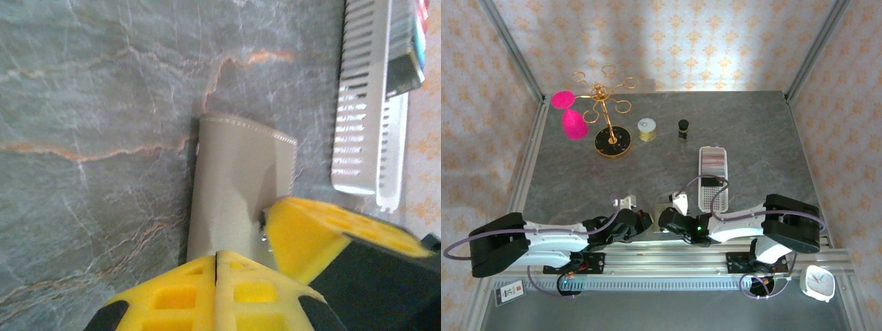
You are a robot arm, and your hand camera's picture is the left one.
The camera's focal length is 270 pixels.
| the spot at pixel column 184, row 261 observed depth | 4.8 inches. |
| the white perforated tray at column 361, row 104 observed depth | 9.1 inches. |
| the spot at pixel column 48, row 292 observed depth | 3.2 inches. |
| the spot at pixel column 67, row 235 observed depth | 3.4 inches. |
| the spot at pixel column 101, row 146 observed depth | 3.6 inches. |
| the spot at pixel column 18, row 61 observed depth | 2.9 inches. |
